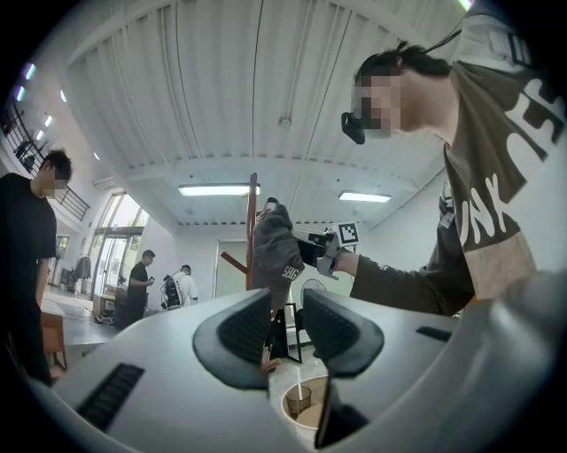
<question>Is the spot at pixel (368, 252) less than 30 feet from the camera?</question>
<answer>yes</answer>
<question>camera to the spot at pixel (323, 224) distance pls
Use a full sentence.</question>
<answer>The spot at pixel (323, 224) has a depth from the camera of 12.4 feet.</answer>
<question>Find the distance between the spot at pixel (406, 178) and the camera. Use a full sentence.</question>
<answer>The spot at pixel (406, 178) sits 7.2 feet from the camera.</answer>
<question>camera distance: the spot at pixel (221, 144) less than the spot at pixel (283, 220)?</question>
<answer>no</answer>
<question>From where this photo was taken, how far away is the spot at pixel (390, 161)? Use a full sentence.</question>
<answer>The distance from the camera to the spot at pixel (390, 161) comes out to 6.0 feet.</answer>
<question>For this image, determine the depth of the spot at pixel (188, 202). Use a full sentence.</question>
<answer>From where the picture was taken, the spot at pixel (188, 202) is about 7.7 feet away.</answer>
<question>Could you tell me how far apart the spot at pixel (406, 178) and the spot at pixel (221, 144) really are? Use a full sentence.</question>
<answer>The vector from the spot at pixel (406, 178) to the spot at pixel (221, 144) has a length of 11.5 feet.</answer>
